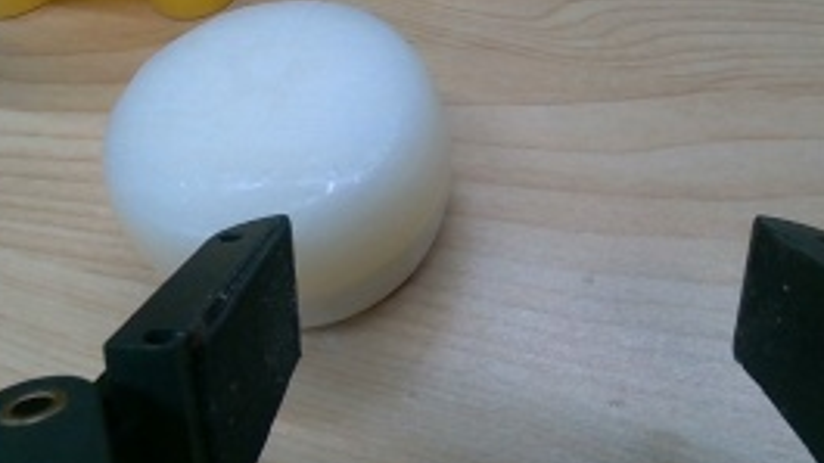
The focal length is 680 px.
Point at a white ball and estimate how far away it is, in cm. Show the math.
Position in the image: (278, 116)
Endpoints: (124, 90), (442, 208)
Size in pixels = √((442 - 124)² + (208 - 90)²) = 339 px
Real size ≈ 6.6 cm
Distance from the camera = focal length · real size / size in pixels = 680 · 6.6 / 339 = 13.2 cm
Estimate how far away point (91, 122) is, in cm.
17.8
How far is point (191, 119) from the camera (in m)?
0.124
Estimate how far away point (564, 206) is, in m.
0.152
